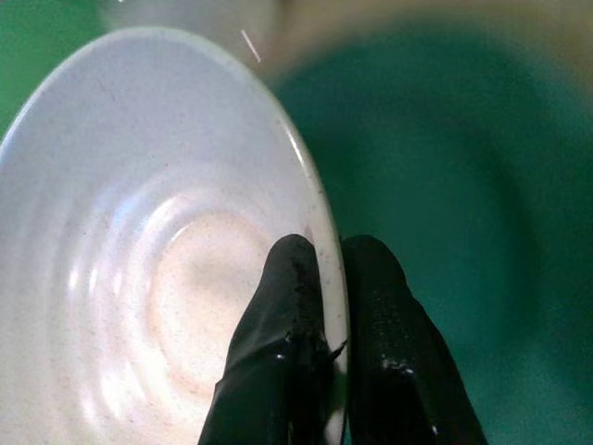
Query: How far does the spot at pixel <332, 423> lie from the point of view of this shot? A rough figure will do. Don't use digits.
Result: Six centimetres
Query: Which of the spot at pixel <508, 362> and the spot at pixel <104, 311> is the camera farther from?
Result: The spot at pixel <104, 311>
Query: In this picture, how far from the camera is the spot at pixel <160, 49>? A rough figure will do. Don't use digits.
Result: Ten centimetres
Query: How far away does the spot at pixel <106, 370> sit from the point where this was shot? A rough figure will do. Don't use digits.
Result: Fifteen centimetres
